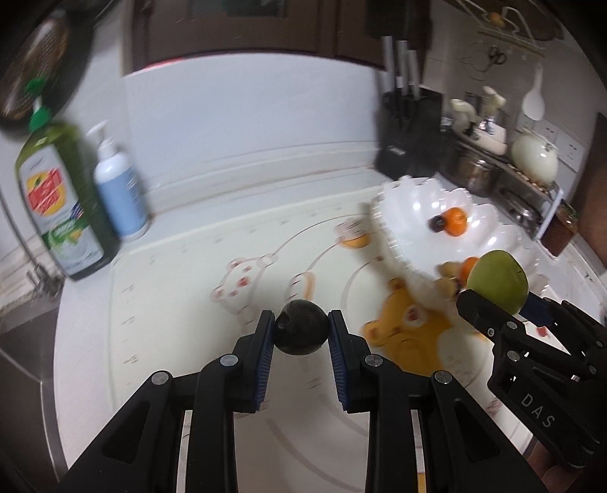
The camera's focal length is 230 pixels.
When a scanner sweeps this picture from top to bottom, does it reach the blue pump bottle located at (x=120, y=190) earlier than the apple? yes
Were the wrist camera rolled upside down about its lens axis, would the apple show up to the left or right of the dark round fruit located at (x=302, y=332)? left
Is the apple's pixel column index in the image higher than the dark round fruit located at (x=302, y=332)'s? yes
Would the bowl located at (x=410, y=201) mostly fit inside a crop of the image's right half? yes
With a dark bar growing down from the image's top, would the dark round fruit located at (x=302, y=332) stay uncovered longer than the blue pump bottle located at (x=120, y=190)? yes
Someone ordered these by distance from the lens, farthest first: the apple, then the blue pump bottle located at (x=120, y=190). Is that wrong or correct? wrong
